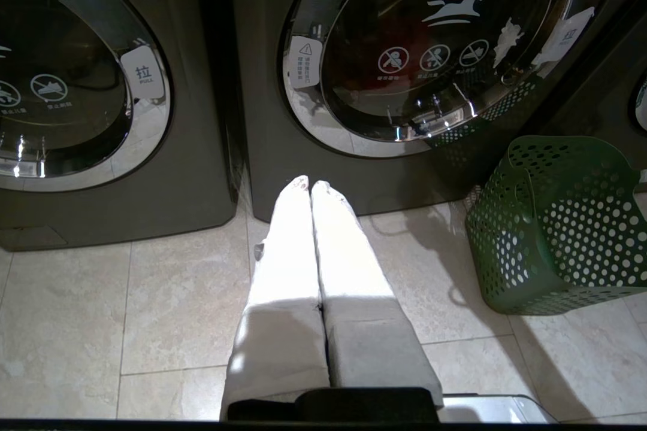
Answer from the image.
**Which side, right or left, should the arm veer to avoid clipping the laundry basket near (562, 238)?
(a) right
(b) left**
b

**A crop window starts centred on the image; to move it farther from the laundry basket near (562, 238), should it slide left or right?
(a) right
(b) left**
b

